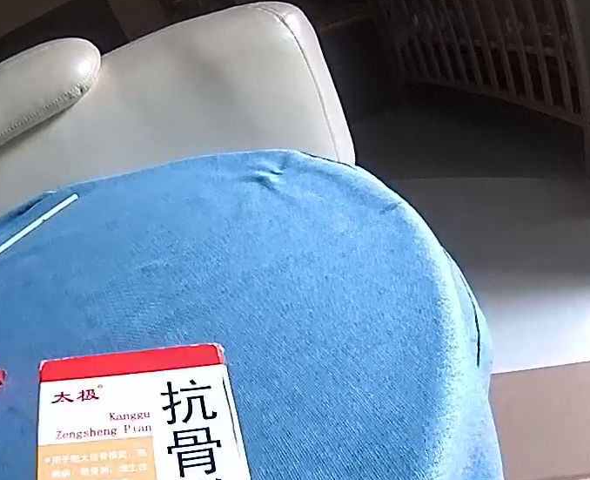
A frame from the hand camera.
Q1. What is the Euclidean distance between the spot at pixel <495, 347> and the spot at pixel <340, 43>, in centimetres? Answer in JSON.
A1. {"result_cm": 184}

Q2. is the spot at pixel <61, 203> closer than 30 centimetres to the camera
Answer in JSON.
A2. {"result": false}

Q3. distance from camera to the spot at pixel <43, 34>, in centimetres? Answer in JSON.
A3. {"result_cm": 408}

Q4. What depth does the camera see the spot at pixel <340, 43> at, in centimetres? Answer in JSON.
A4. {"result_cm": 253}

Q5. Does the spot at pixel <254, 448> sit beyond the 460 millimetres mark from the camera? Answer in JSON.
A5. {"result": false}

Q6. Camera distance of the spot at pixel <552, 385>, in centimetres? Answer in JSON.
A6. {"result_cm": 45}

